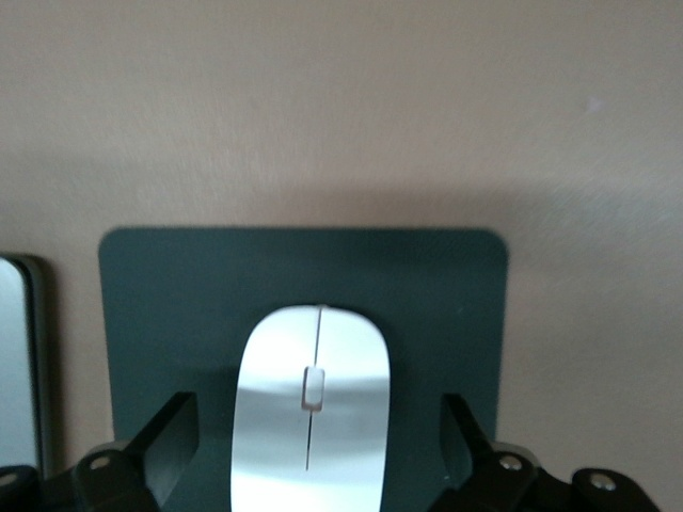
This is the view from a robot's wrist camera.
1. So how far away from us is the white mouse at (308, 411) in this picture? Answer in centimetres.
15.8 cm
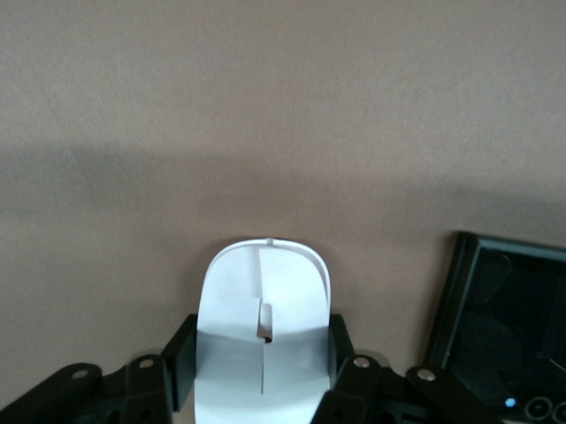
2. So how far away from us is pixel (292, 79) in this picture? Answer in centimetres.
14.1 cm
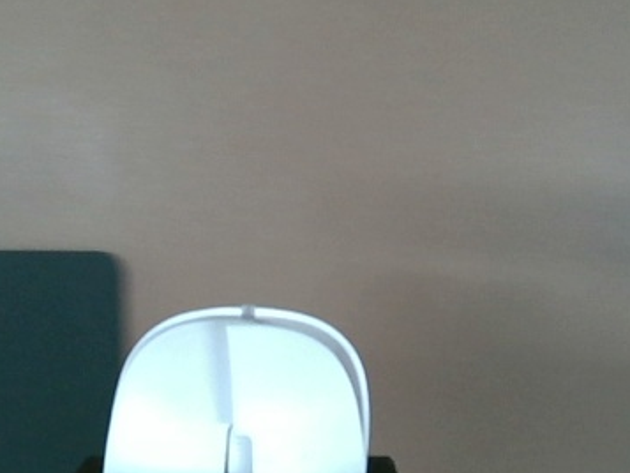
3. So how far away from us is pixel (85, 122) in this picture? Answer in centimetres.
29.6 cm
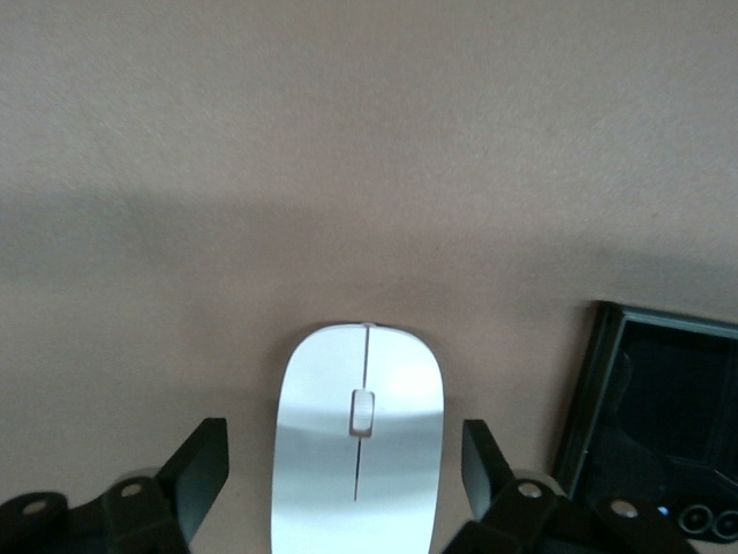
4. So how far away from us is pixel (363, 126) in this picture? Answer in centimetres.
15.0 cm
